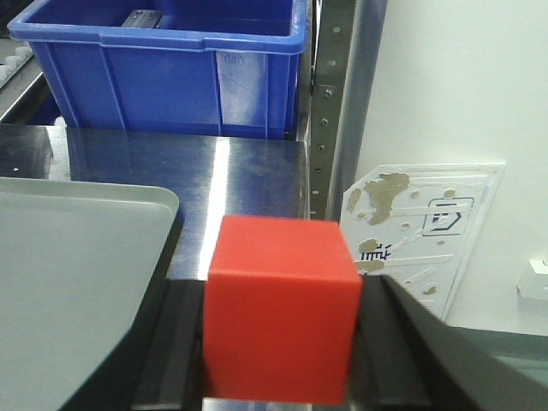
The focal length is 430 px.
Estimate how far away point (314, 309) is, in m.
0.09
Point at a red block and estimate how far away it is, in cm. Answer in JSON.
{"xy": [284, 286], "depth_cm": 8.8}
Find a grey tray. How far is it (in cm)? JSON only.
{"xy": [82, 243], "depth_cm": 40.5}
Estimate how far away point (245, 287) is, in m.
0.09
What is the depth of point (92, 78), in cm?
54.7
